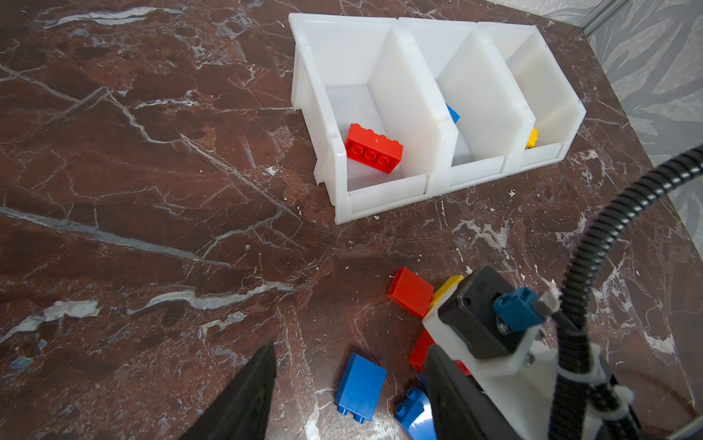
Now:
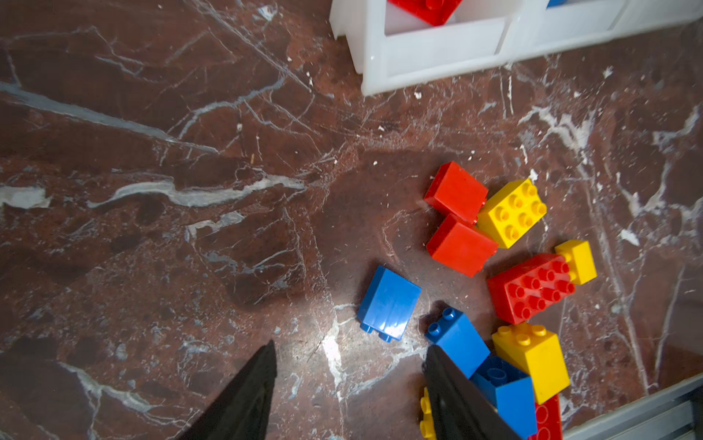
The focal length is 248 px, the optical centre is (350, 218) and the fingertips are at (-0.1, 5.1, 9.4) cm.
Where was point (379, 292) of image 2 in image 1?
[351, 377]
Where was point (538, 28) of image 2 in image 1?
[449, 177]
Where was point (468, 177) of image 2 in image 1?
[417, 277]
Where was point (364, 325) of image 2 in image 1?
[340, 407]
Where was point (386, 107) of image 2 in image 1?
[353, 227]
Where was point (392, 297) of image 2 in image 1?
[362, 381]
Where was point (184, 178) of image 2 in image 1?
[203, 287]
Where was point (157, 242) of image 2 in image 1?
[175, 340]
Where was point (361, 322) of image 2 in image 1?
[338, 404]
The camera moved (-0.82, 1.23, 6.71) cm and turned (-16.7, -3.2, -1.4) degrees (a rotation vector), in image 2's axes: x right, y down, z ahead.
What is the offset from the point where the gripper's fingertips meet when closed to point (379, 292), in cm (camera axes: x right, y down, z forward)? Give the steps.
Same point in image 1: (351, 377)
Lens distortion: small, but non-square pixels can throw off triangulation
Depth ≈ 17.1 cm
Right of the camera ≈ 2.0 cm
Down from the camera ≈ 4.7 cm
Offset = (right, down, depth) − fingertips = (2.0, 4.7, 17.1) − (-0.1, 5.1, 9.4) = (2.1, -0.4, 7.7) cm
Between the fingers? no
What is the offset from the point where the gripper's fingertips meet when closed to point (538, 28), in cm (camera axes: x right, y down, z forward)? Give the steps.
Same point in image 1: (449, 177)
Lens distortion: small, but non-square pixels can throw off triangulation
Depth ≈ 17.4 cm
Right of the camera ≈ 13.2 cm
Down from the camera ≈ -12.5 cm
Offset = (right, down, depth) − fingertips = (13.2, -12.5, 17.4) − (-0.1, 5.1, 9.4) = (13.3, -17.6, 8.0) cm
Between the fingers? no
